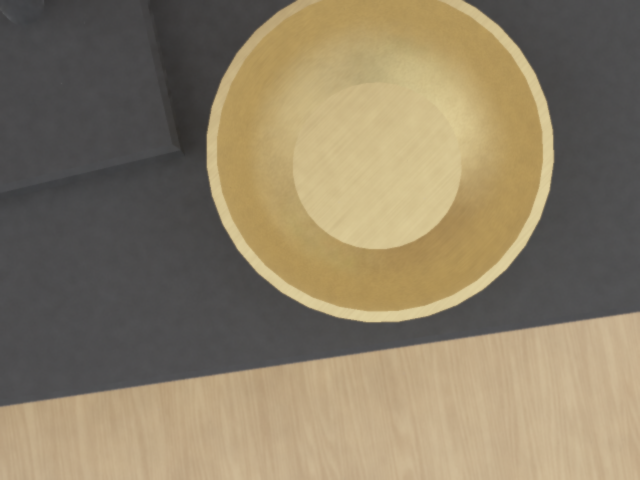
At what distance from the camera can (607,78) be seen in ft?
1.324

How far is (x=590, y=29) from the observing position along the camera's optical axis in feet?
1.330

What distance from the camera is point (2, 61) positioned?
1.289 feet

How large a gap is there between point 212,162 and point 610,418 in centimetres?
77.5

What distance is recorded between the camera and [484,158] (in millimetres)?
393

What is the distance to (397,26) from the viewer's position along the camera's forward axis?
0.388 m

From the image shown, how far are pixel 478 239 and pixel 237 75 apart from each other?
0.289 feet

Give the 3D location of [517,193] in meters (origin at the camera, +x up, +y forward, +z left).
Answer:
(0.014, 0.380, -0.059)

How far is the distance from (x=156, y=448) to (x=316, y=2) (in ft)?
2.487

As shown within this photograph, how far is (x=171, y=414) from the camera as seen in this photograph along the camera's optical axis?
107.8cm

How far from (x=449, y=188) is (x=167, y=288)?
0.094m

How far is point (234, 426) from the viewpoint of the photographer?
107.6 centimetres

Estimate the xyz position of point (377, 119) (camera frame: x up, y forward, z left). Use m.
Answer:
(0.038, 0.400, -0.018)

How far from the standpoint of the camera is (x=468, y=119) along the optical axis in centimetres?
39.6

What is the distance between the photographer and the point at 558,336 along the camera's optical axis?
107.9 cm

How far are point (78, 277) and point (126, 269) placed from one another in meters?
0.015

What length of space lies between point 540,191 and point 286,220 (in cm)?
7.9

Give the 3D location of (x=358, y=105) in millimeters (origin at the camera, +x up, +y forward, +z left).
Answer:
(43, 400, -12)
